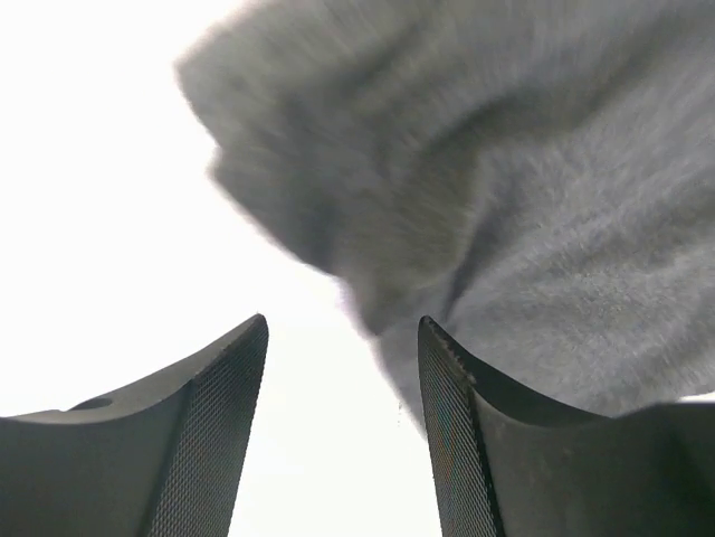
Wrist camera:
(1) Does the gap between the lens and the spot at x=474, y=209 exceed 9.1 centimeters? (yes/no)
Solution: Yes
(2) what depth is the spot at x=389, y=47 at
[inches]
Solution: 5.4 inches
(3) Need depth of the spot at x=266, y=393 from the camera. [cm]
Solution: 21.0 centimeters
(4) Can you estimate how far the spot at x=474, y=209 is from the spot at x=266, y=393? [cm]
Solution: 13.0 centimeters
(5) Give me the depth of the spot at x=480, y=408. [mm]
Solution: 73 millimeters
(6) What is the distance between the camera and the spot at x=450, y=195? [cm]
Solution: 16.1 centimeters
